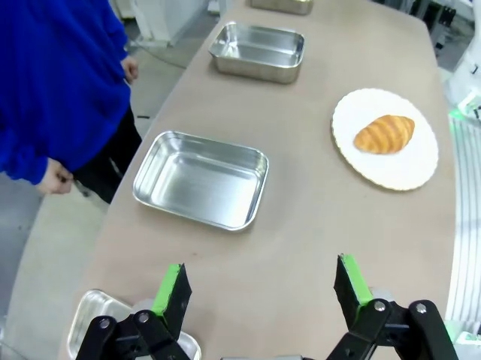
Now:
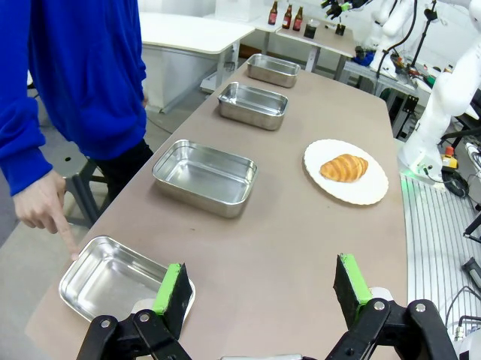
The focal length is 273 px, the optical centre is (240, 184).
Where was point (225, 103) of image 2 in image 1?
[219, 58]
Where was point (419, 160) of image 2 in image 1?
[469, 99]
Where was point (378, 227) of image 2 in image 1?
[425, 219]
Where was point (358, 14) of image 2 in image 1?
out of view
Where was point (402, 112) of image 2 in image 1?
[438, 24]
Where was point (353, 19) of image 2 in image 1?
out of view
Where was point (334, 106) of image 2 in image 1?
[365, 35]
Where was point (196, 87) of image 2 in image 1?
[204, 10]
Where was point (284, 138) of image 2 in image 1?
[304, 93]
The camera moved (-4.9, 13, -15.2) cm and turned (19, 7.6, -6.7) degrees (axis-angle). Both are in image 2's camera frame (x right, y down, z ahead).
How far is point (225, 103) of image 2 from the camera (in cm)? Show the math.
Same point in image 1: (219, 58)
Lens distortion: too large to triangulate
Depth: about 69.3 cm
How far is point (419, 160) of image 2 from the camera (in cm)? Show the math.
Same point in image 1: (469, 99)
Lens distortion: too large to triangulate
Depth: about 87.7 cm
